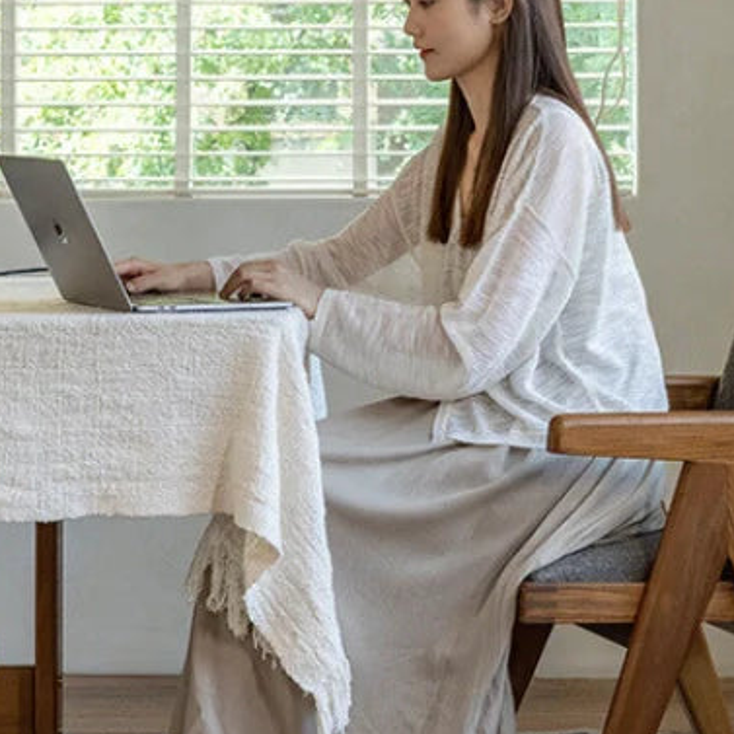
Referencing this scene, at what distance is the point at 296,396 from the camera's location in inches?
106

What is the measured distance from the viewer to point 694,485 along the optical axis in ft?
8.95

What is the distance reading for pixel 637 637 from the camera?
2746 mm

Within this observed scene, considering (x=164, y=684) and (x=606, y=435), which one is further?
(x=164, y=684)

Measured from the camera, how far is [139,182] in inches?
177

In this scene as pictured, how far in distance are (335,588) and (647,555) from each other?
40cm

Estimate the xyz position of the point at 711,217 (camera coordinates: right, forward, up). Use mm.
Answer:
(660, 4318, 287)

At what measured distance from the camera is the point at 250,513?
2.65 m

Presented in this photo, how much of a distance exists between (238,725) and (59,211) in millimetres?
679

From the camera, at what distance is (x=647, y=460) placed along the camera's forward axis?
115 inches

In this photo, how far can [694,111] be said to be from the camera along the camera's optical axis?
4305 mm

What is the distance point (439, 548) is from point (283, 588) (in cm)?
26

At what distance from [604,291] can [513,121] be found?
259mm

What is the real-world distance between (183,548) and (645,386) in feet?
5.11

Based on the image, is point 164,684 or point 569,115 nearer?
point 569,115

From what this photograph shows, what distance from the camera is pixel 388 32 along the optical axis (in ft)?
14.6

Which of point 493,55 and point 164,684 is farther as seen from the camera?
point 164,684

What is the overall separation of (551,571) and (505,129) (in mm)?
617

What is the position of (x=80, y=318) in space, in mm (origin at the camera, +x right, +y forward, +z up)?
(-337, 2694, 58)

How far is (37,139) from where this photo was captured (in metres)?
4.51

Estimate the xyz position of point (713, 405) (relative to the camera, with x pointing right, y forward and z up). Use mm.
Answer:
(510, 3319, -57)
